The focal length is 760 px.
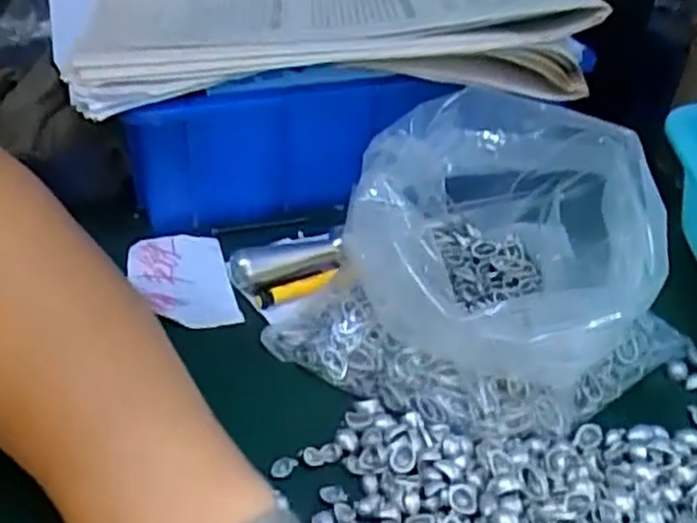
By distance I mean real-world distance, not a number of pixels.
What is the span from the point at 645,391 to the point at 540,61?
17.5 cm

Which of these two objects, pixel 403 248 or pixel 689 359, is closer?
pixel 403 248

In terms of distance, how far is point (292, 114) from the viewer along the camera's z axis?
423 mm

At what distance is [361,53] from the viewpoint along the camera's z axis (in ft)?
1.323

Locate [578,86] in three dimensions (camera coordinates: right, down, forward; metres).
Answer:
(0.123, -0.094, 0.408)

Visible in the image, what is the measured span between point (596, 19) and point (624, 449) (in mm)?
212

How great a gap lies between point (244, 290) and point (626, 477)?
20.5 cm

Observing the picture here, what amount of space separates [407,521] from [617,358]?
13.3cm

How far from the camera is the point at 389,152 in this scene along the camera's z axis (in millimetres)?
380

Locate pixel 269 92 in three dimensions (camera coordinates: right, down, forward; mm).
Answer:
(-44, -94, 421)

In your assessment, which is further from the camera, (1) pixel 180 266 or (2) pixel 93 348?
(1) pixel 180 266

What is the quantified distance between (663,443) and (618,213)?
10.0cm

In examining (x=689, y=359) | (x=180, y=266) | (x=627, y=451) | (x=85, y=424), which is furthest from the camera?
(x=180, y=266)

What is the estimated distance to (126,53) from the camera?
0.398m

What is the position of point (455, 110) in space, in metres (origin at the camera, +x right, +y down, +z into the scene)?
(0.054, -0.076, 0.384)

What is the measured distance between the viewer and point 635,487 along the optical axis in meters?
0.300

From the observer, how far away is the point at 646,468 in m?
0.311

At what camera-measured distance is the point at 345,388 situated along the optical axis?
0.353 meters

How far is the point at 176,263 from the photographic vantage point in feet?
1.386

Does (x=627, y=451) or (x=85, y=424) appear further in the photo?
(x=627, y=451)

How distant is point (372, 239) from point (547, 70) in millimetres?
140

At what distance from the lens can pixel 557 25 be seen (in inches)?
15.53

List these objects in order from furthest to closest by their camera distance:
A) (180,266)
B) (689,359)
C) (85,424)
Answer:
1. (180,266)
2. (689,359)
3. (85,424)
